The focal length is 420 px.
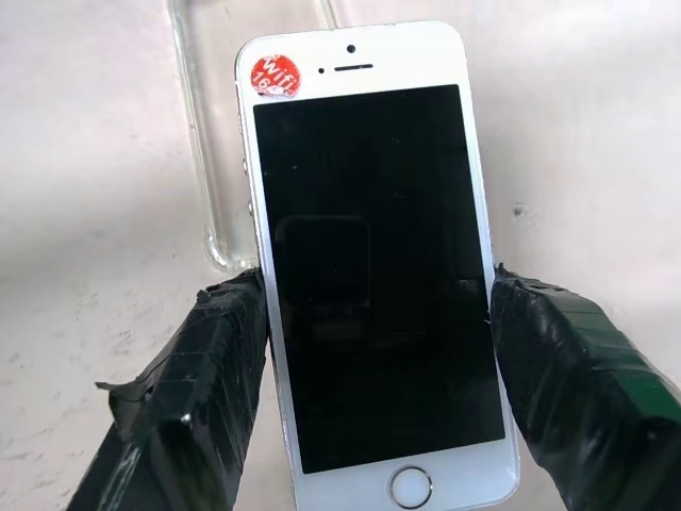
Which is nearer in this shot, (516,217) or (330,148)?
(330,148)

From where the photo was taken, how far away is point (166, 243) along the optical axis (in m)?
0.138

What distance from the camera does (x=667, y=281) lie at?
0.138 m

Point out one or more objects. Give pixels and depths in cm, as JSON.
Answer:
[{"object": "small red round sticker", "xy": [269, 73], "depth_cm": 10.1}]

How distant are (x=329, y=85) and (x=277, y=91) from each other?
0.013 meters

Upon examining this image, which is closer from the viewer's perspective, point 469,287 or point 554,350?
point 554,350

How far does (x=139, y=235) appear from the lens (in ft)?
0.455

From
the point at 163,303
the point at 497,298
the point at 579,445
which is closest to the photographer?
the point at 579,445

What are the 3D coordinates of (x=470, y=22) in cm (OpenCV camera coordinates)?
(5.0, -8.6, 15.3)

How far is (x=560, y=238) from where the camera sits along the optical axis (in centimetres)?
14.1

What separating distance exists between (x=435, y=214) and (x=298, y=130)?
38 millimetres

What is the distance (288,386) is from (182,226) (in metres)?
0.072

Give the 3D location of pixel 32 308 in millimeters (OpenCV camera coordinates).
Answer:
(-98, 18, 134)

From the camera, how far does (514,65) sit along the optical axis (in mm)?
151

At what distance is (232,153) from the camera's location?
0.144m

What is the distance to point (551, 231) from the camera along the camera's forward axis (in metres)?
0.141

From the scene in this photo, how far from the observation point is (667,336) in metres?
0.134
